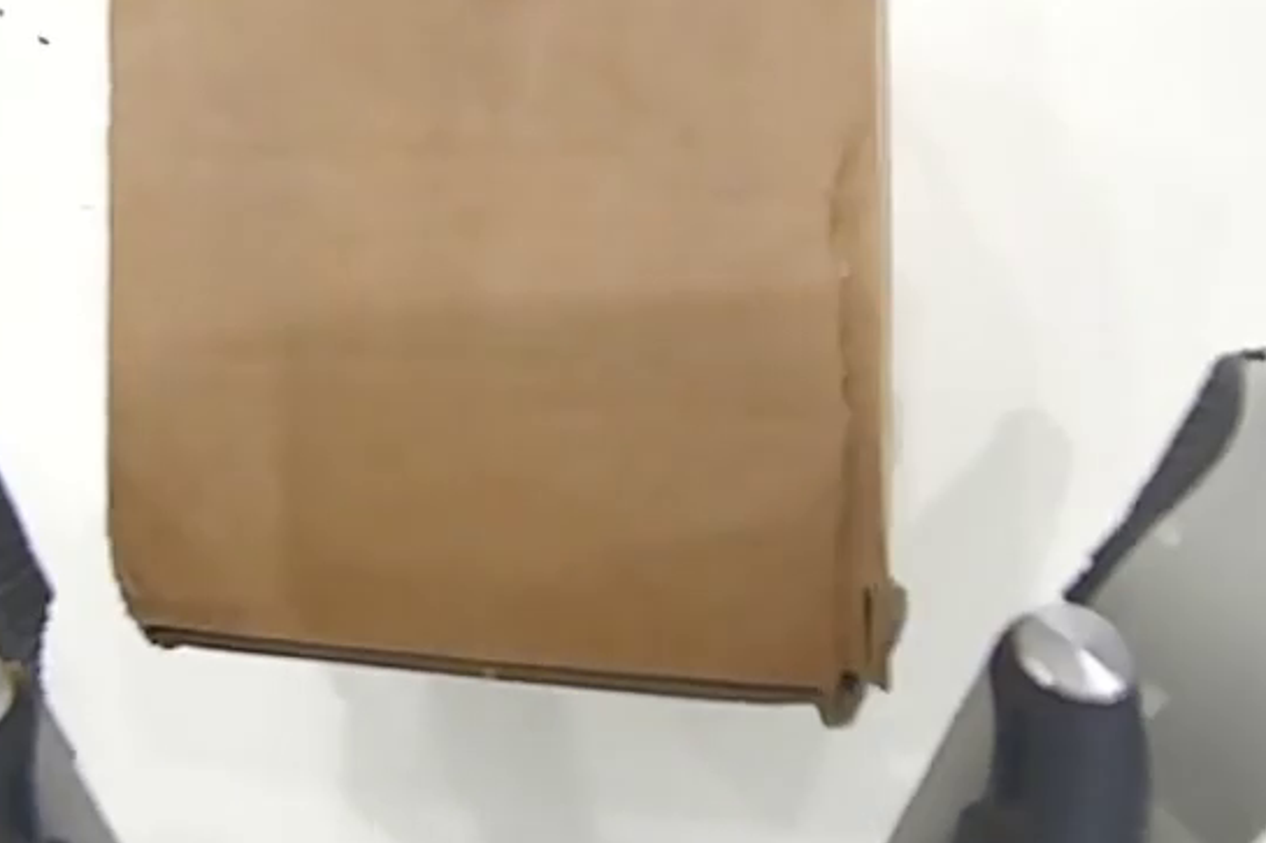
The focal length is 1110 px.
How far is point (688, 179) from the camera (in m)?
0.105
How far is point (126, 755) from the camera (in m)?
0.213
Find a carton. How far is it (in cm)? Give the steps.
Location: (493, 268)
Endpoints: (110, 282), (888, 274)
Size in pixels = √((888 − 110)² + (282 − 274)²) = 778 px
Physical size ≈ 8.0 cm
Depth = focal length × physical size / size in pixels = 1110 × 8.0 / 778 = 11.4 cm
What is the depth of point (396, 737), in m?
0.202
